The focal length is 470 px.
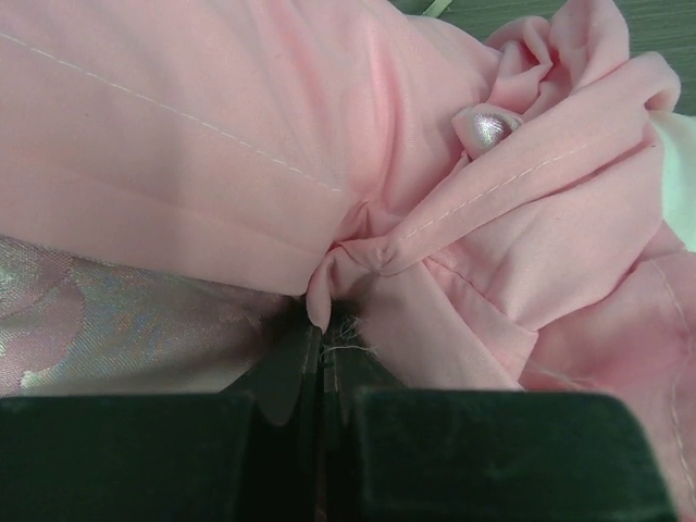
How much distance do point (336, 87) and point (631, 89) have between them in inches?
3.82

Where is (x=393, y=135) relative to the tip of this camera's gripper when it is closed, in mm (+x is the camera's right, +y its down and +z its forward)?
(24, -61, 8)

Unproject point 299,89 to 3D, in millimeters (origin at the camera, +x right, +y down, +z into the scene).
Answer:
(-15, -52, 142)

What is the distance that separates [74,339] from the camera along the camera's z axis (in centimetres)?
12.0

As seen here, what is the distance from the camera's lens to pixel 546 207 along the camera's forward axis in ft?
0.48

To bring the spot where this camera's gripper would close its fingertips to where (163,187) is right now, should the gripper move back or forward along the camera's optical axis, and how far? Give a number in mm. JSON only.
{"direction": "back", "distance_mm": 24}

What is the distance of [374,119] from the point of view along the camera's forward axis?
0.15m

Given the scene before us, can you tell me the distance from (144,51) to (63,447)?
0.394ft

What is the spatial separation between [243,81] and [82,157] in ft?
0.16

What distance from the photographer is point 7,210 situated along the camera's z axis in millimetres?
112

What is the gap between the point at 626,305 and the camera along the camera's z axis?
167mm

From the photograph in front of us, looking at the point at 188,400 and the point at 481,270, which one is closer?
the point at 188,400

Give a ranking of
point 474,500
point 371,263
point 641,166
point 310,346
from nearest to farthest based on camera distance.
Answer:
point 474,500 < point 310,346 < point 371,263 < point 641,166

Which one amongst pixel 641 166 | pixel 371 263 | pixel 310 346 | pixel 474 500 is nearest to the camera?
pixel 474 500

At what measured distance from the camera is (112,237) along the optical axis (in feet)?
0.40

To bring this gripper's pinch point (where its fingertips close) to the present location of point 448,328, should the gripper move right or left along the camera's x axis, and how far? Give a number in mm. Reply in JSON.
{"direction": "right", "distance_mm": 35}

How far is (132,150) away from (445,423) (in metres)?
0.12

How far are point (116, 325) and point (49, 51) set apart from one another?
72 millimetres

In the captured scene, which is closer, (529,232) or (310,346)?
(310,346)

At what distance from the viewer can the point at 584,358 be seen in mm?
168

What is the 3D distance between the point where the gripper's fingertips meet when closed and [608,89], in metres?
0.12

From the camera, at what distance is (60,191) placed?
0.12 m

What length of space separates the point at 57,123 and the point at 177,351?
0.07 m

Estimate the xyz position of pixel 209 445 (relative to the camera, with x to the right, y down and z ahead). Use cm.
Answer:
(-0.9, 1.2, 3.1)

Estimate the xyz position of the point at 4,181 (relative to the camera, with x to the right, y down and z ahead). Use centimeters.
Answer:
(-8.5, -2.0, 11.2)

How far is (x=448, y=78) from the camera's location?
16.7 cm

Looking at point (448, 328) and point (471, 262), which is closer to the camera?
point (448, 328)
